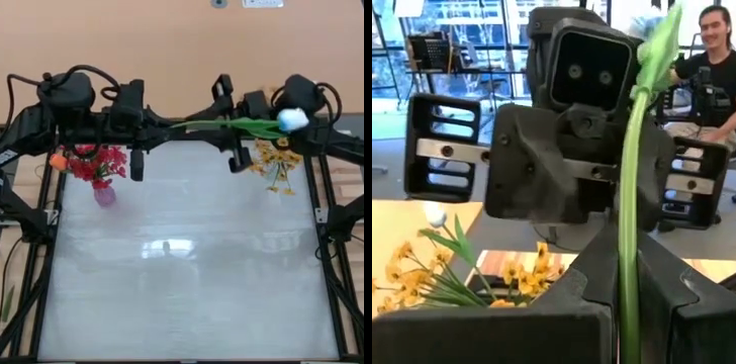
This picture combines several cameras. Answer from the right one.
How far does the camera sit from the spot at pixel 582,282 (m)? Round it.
~0.07 metres.
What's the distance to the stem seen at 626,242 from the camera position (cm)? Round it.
~9 centimetres.
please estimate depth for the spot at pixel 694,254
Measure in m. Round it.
~2.16 metres.
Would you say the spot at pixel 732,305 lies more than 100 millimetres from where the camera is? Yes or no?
No.
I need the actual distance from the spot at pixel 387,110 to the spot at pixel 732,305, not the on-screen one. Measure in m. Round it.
~5.58 metres.
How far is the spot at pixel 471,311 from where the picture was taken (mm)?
~37 millimetres.
